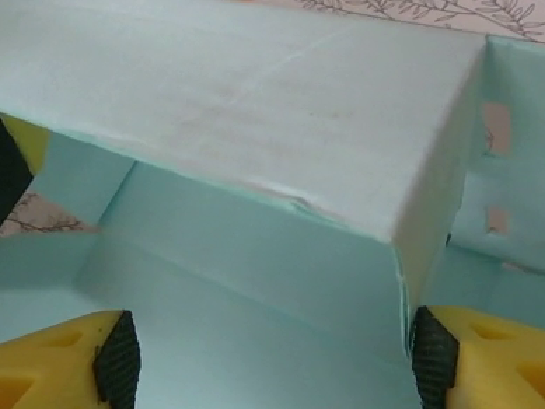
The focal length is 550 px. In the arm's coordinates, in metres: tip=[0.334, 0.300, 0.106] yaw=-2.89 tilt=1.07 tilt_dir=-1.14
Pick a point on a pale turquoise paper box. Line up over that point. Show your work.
Pale turquoise paper box: at (276, 167)
Going straight down, the gripper lands at: (369, 405)
Gap right in the picture ≈ 0.009 m, after correcting for the viewing angle (in raw pixels, the point is left of the landing spot)
Gap up in the picture ≈ 0.016 m
Picture right, in the arm's axes = (cos(yaw), sin(yaw)) = (cos(-2.89), sin(-2.89)) = (-0.969, -0.249)
Picture up, in the arm's axes = (-sin(yaw), cos(yaw)) = (0.249, -0.969)
Move = gap right * picture right + gap up * picture up = 0.009 * (-0.969, -0.249) + 0.016 * (0.249, -0.969) = (-0.005, -0.018) m
Target = tip + move = (0.334, 0.300) + (-0.005, -0.018) = (0.329, 0.282) m
Distance to move = sqrt((-0.005)^2 + (-0.018)^2) = 0.019 m
Lined up already (within 0.02 m)? 0.019 < 0.02, so yes
